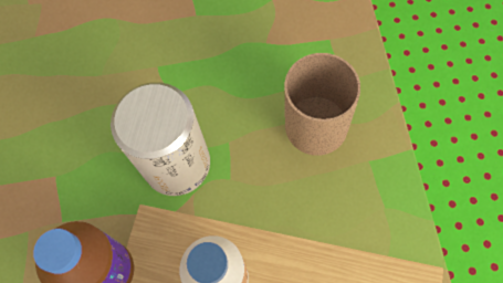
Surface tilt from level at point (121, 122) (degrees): 1°
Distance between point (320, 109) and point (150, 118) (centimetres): 19.4 centimeters
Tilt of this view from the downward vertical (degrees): 20°
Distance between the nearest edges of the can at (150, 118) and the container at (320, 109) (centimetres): 7.9 centimeters
